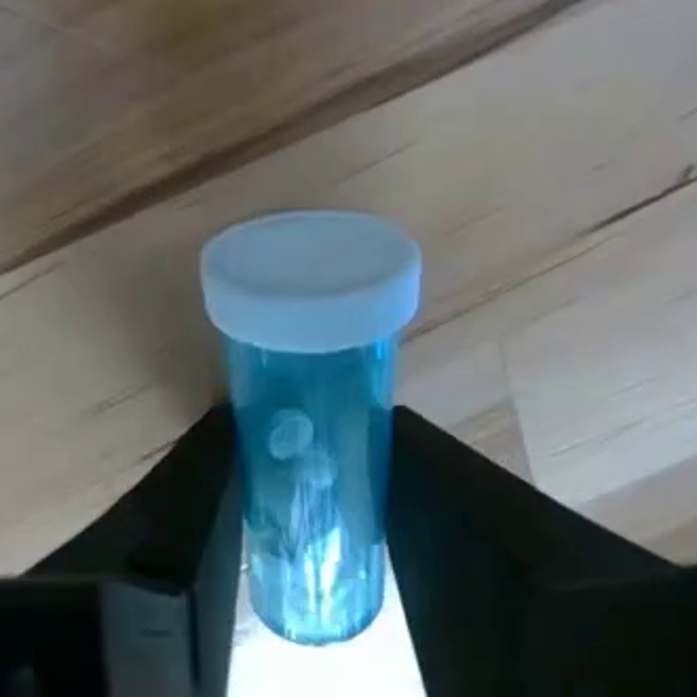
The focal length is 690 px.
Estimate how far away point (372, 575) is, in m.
0.101
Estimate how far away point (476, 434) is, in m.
0.117
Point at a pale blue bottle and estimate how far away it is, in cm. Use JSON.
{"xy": [309, 271], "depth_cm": 8.4}
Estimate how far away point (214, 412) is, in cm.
10.2
